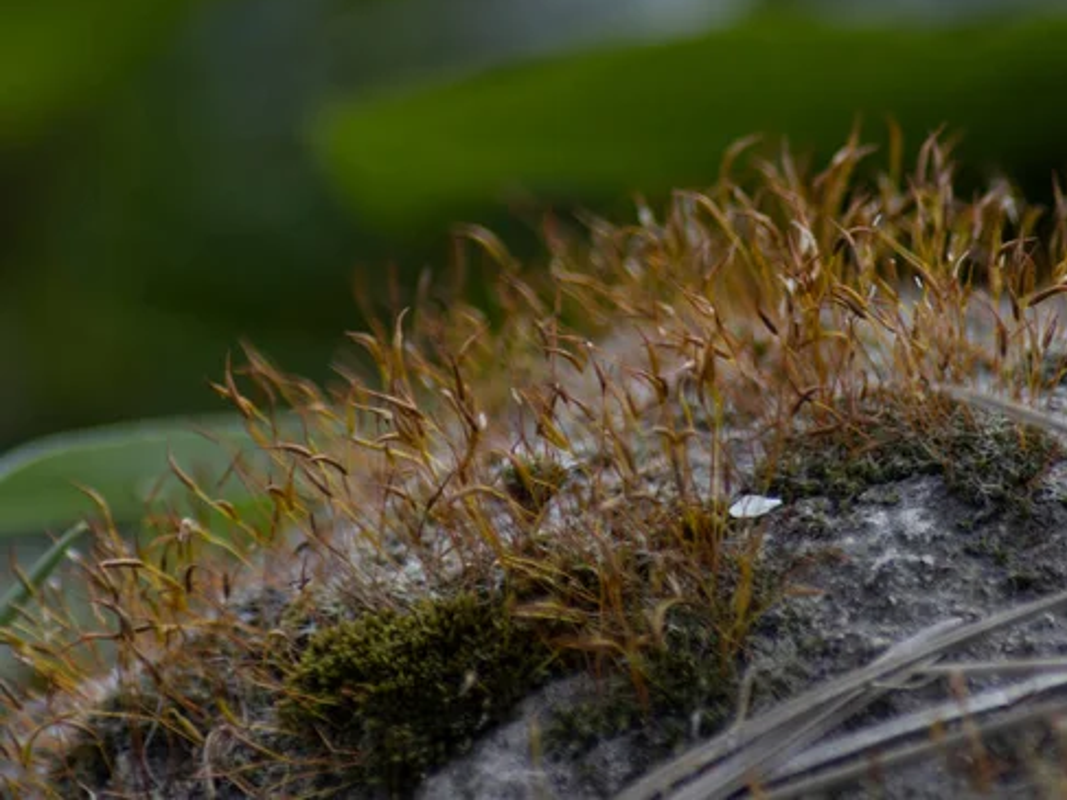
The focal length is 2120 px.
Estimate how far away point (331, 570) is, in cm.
17.9
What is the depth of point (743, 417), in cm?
18.6
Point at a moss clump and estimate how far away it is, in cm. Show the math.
Position in the image: (914, 452)
Opposite edges: (759, 467), (1059, 452)
Apparent size = √((1059 - 759)² + (467 - 452)²) = 300 px
True size ≈ 2.5 cm
Depth = focal length × true size / apparent size = 2120 × 2.5 / 300 = 17.7 cm
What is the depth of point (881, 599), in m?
0.17
